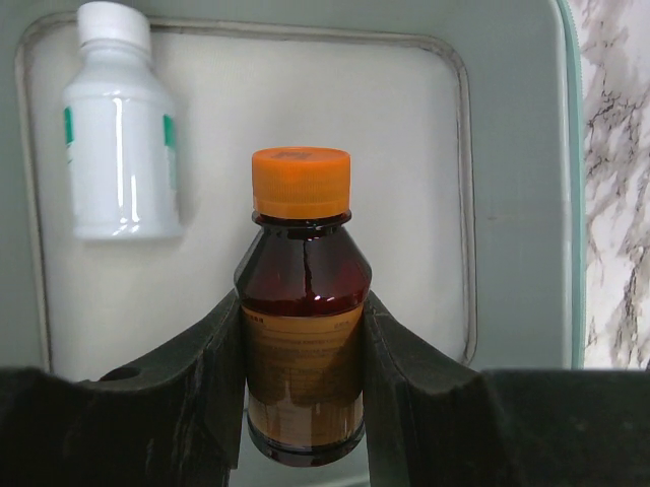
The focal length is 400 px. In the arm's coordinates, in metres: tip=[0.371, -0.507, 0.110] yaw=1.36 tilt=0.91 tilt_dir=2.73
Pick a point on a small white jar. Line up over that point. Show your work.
Small white jar: pixel (120, 139)
Spot straight below the gripper: (310, 298)
Offset right in the image ~ -0.072 m
Offset up in the image ~ 0.063 m
Image right, in the arm's axes = (cos(yaw), sin(yaw)) = (cos(1.36), sin(1.36)) = (0.209, 0.978)
Image up, in the arm's axes = (-sin(yaw), cos(yaw)) = (-0.978, 0.209)
Move = offset right * image right + offset up * image up = -0.072 * (0.209, 0.978) + 0.063 * (-0.978, 0.209) = (-0.077, -0.057) m
New position = tip + move = (0.371, -0.507) + (-0.077, -0.057) = (0.294, -0.564) m
Distance to move = sqrt((-0.077)**2 + (-0.057)**2) = 0.096 m
Lined up before moving (within 0.02 m)? 0.096 >= 0.02, so no
